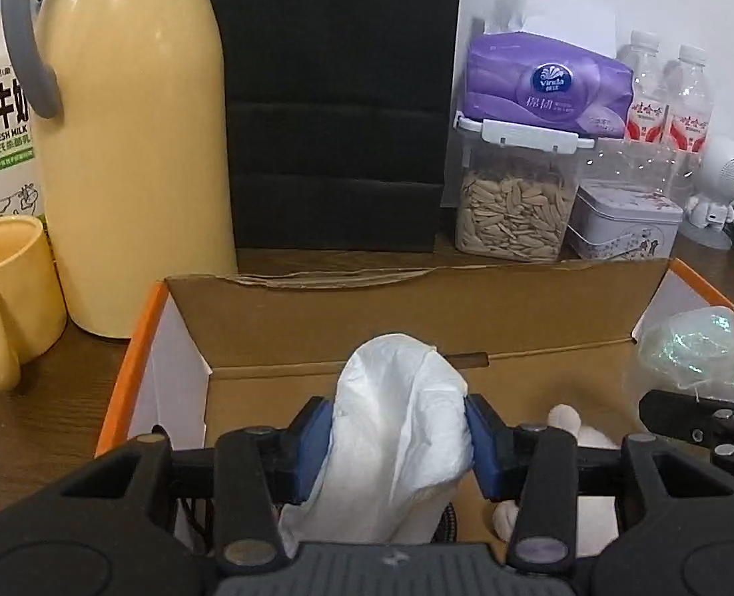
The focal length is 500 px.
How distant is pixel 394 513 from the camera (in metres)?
0.126

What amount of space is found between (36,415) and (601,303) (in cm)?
36.7

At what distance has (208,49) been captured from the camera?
0.271 metres

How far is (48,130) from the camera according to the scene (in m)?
0.236

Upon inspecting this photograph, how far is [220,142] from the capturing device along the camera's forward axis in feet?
1.037

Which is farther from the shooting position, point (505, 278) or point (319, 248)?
point (319, 248)

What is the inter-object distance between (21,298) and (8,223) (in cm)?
8.2

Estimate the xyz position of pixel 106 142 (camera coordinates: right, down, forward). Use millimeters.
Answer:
(-150, -87, 247)

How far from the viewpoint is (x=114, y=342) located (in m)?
0.310

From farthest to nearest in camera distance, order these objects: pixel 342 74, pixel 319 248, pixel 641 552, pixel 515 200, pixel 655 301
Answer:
pixel 319 248 > pixel 515 200 > pixel 342 74 > pixel 655 301 > pixel 641 552

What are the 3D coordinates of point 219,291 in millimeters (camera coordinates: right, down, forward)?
(-78, -3, 256)

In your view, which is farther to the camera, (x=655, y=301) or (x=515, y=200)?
(x=515, y=200)

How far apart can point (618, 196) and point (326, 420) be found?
40.4cm

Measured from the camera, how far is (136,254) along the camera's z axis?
0.288 metres

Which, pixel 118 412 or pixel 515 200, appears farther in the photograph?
pixel 515 200

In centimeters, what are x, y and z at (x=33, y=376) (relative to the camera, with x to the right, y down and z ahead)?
(-22.3, 5.3, 27.4)

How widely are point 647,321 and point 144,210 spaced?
1.128ft

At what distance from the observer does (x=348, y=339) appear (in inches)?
11.36

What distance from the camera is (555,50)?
33.6 cm

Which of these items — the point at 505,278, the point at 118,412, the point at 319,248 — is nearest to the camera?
the point at 118,412

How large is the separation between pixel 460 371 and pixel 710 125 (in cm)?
48.3

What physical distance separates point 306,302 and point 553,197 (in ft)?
0.789

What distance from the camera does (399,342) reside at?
0.544 feet
